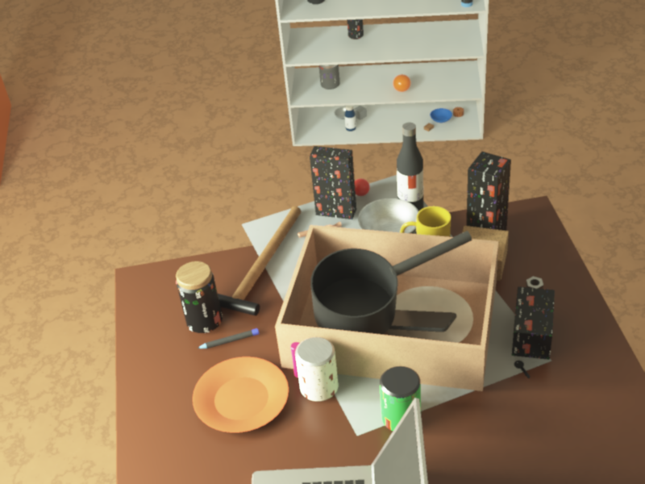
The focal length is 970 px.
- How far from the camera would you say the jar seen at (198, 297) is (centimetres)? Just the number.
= 195
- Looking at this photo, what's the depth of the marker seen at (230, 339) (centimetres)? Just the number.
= 199
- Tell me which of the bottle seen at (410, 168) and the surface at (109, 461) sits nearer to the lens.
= bottle seen at (410, 168)
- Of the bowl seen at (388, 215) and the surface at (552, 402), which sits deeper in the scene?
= bowl seen at (388, 215)
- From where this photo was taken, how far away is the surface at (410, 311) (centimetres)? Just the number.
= 197
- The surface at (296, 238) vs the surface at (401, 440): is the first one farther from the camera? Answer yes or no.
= yes
